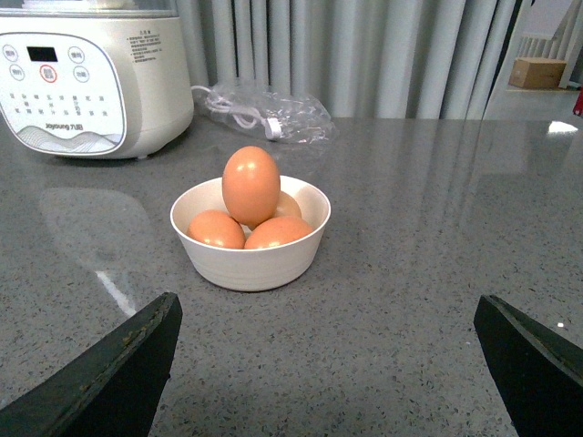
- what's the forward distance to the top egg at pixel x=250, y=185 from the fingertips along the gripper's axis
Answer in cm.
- Looks like 15.5 cm.
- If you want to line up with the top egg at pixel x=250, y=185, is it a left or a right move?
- Left, as far as I can tell.
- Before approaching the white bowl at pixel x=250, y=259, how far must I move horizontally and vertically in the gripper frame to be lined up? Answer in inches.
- Go 1.4 in to the left and 2.5 in down.
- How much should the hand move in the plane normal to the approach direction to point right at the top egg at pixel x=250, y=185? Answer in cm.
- The sideways and vertical offset from the gripper's axis to the top egg at pixel x=250, y=185 is 3.8 cm to the left and 3.4 cm down.
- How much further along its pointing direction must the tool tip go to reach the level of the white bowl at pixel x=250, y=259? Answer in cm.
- 10.9 cm forward.
